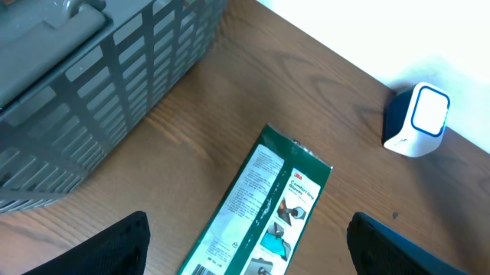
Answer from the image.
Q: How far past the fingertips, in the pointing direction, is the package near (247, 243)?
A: Around 0.180 metres
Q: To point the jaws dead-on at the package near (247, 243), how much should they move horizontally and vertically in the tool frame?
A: 0.002 metres to the right, then 0.219 metres down
